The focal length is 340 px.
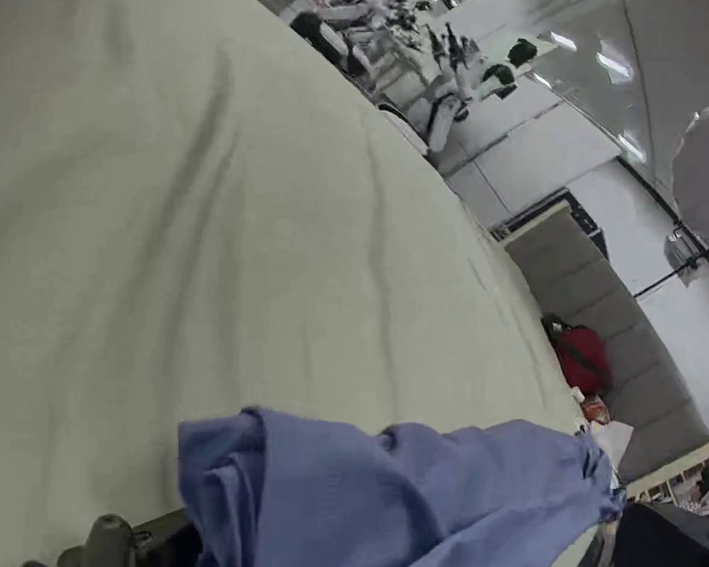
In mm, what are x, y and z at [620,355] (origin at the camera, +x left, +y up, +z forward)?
(-867, -212, 864)

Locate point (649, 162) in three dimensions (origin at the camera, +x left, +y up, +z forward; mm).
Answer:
(-6508, 3260, 5619)

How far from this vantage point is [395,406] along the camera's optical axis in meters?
0.181

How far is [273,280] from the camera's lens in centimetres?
17.0

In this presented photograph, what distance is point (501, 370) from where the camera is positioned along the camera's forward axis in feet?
1.236

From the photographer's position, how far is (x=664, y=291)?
4810mm

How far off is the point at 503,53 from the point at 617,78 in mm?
6309

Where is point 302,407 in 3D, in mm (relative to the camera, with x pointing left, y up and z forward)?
(23, -50, 134)

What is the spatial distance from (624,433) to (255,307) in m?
1.122

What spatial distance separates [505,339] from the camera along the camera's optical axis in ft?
1.600

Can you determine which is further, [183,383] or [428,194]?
[428,194]

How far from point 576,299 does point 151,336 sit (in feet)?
4.275

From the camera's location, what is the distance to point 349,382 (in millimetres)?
166

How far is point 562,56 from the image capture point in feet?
18.493

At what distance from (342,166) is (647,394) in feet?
3.586

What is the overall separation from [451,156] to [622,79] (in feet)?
19.810

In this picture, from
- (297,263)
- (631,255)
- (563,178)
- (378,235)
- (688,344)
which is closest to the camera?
(297,263)

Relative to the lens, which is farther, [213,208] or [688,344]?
[688,344]

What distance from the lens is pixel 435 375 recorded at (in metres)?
0.239

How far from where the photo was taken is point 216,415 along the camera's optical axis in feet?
0.342

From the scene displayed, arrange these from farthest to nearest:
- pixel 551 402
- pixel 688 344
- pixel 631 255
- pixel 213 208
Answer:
1. pixel 631 255
2. pixel 688 344
3. pixel 551 402
4. pixel 213 208

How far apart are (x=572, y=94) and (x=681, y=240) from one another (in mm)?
4323
